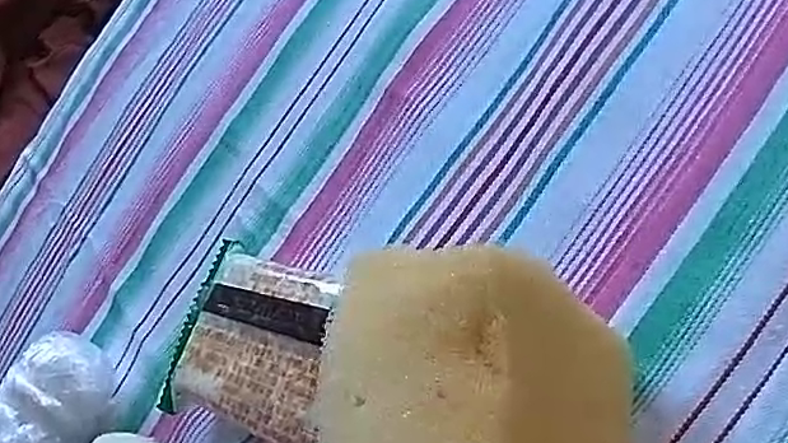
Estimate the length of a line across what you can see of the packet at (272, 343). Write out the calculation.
Actual span ≈ 4.5 cm
Edge pixels: (240, 425), (300, 274)
Span in pixels = sqrt((300 - 240)^2 + (425 - 274)^2) = 162 px
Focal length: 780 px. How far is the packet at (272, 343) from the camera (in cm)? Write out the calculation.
Depth = focal length * actual span / span in pixels = 780 * 4.5 / 162 = 21.7 cm
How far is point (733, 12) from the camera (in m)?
0.18
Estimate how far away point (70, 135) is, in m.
0.38
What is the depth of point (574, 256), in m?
0.19
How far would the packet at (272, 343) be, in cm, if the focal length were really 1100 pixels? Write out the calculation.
Depth = focal length * actual span / span in pixels = 1100 * 4.5 / 162 = 30.6 cm
